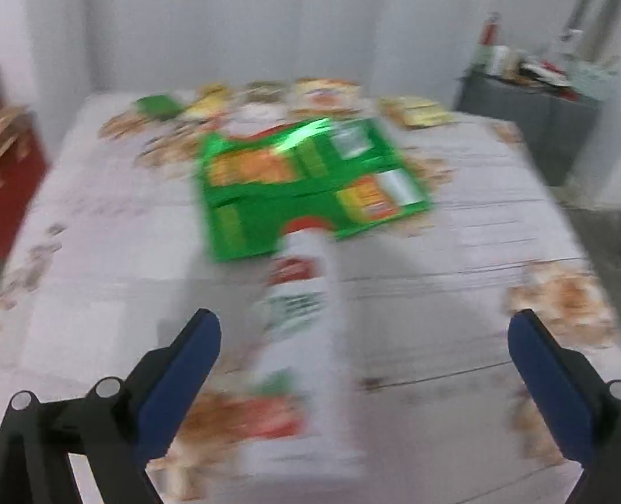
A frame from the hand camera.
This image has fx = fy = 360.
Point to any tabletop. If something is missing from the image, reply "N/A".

[477, 233]

